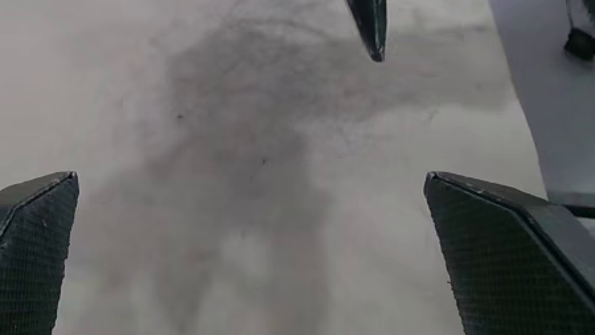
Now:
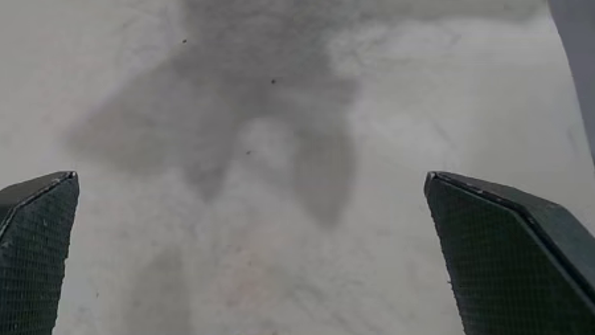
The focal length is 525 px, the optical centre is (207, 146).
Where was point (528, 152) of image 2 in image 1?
hidden
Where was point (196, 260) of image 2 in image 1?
out of view
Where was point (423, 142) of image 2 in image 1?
[407, 219]
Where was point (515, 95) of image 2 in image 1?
[488, 173]
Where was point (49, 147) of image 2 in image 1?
hidden
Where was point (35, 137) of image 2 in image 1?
hidden
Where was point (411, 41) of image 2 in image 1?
[392, 119]
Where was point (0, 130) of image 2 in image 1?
hidden
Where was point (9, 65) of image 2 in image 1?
[8, 139]
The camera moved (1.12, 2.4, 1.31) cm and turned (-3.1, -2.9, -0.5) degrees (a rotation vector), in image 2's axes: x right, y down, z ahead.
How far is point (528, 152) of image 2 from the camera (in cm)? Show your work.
In image 1: hidden, so can't triangulate
Depth by eye ≈ 22.1 cm
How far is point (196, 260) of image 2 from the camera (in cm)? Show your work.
In image 1: out of view, so can't triangulate
Depth by eye ≈ 21.5 cm
